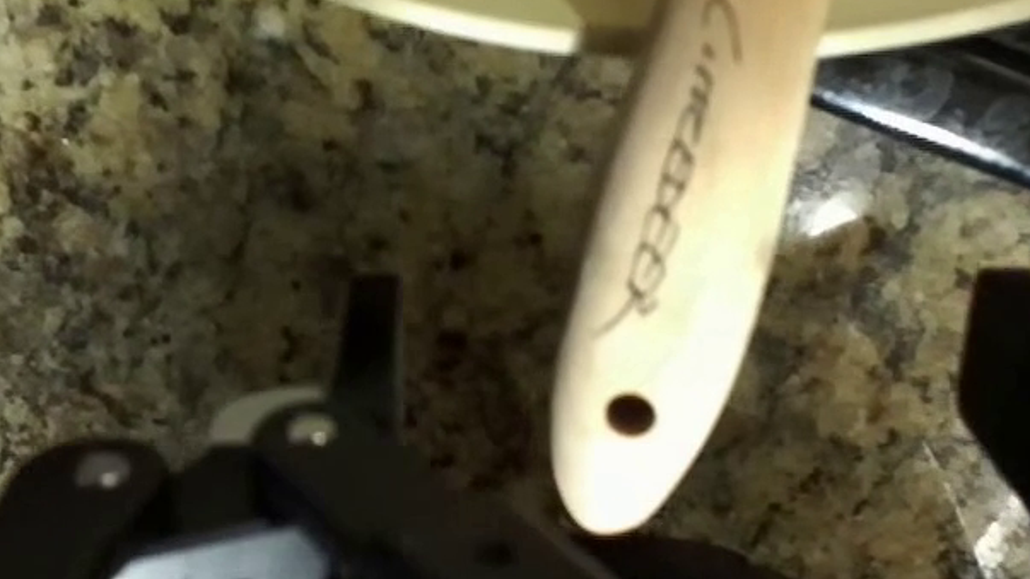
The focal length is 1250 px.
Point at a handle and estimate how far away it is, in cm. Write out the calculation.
Location: (689, 210)
Edge pixels: (649, 38), (812, 81)
Size in the image = √((812 − 649)² + (81 − 38)²) = 169 px
Real size ≈ 1.9 cm
Depth = focal length × real size ÷ size in the image = 1250 × 1.9 ÷ 169 = 14.1 cm
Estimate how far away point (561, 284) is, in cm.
30.7
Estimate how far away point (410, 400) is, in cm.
32.6
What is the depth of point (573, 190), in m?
0.297
